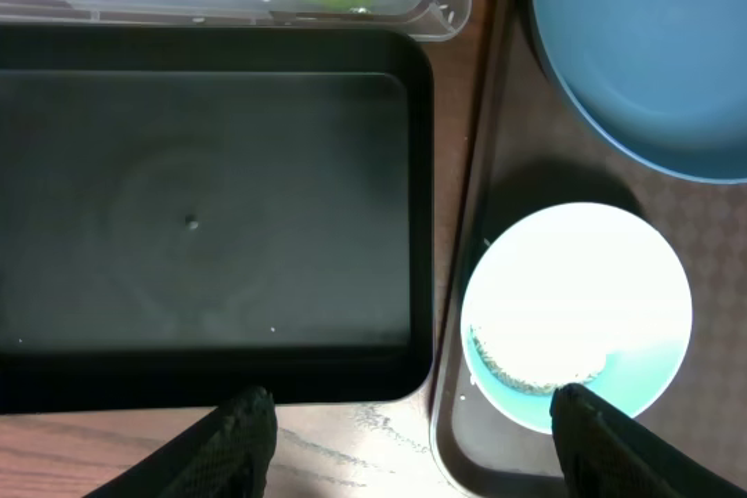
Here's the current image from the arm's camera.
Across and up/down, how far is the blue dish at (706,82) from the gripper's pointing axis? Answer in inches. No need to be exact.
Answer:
Move the gripper 7 inches to the right and 2 inches up.
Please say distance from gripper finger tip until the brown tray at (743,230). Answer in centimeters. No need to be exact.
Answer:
I estimate 28 centimeters.
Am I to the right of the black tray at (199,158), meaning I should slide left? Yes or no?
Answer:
Yes.
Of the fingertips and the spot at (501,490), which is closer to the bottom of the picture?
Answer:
The spot at (501,490) is closer to the bottom edge than the fingertips.
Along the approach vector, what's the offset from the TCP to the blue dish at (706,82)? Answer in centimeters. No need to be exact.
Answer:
The blue dish at (706,82) is 21 centimeters ahead.
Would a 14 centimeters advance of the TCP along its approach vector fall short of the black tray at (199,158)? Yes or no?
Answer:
Yes.
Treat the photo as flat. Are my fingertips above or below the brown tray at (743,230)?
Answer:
In the photo, the fingertips are below the brown tray at (743,230).
